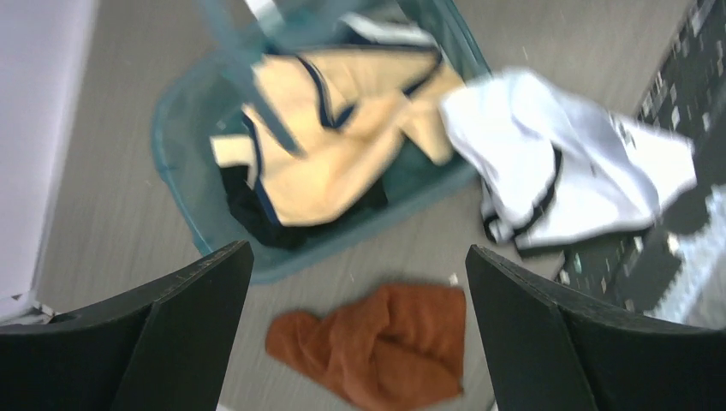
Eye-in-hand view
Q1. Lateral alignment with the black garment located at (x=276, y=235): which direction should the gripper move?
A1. Left

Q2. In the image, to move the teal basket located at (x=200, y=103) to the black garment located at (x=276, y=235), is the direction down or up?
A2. Down

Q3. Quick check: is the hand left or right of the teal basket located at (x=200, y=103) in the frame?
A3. Right

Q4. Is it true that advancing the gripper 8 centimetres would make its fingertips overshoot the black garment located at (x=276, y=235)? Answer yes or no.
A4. No

